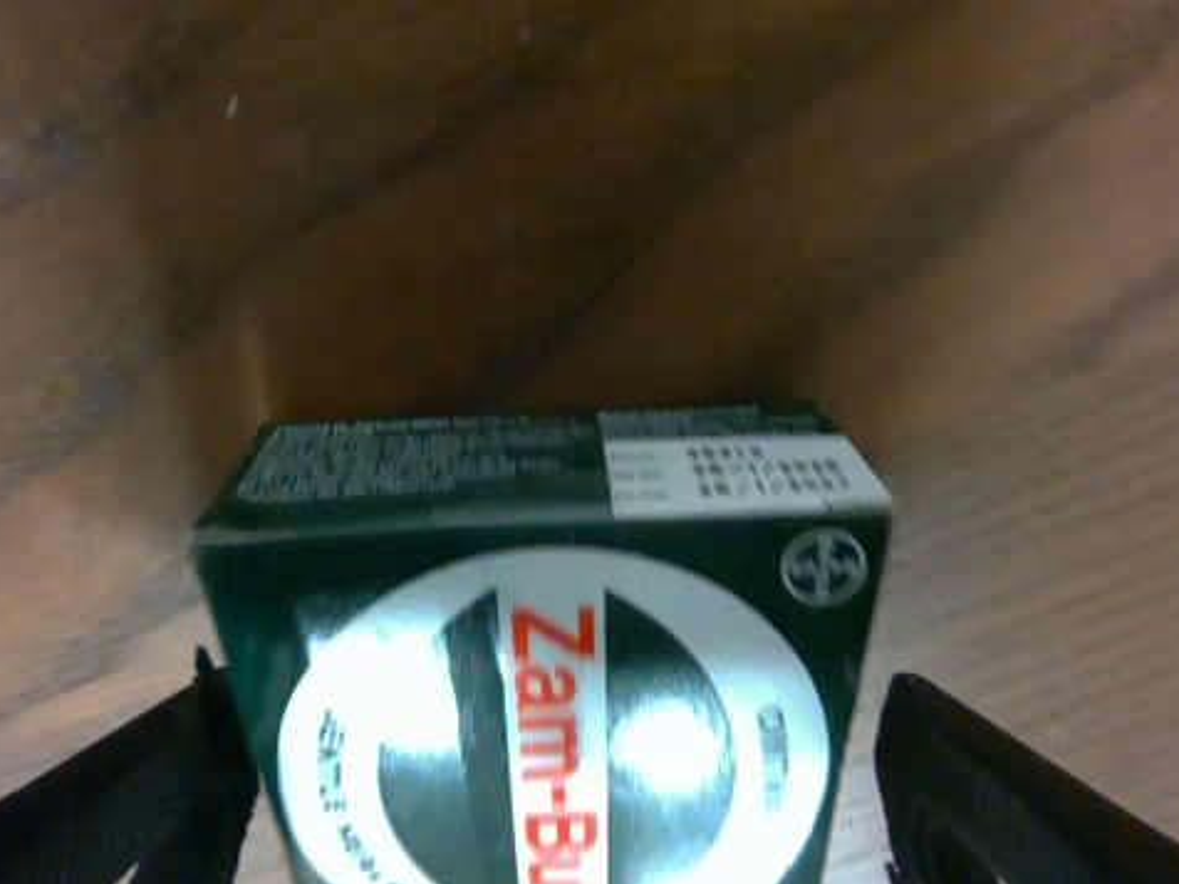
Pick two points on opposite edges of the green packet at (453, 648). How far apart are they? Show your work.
Actual size ≈ 5.9 cm
Opposite edges: (226, 648), (863, 648)
Size in the image = 863 - 226 = 637 px
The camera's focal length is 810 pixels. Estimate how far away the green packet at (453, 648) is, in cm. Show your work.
Distance from the camera = focal length * actual size / size in the image = 810 * 5.9 / 637 = 7.5 cm
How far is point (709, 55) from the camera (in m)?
0.076
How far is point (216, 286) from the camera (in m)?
0.085
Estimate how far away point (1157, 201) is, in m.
0.083
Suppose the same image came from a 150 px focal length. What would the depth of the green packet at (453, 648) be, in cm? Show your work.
Distance from the camera = focal length * actual size / size in the image = 150 * 5.9 / 637 = 1.4 cm
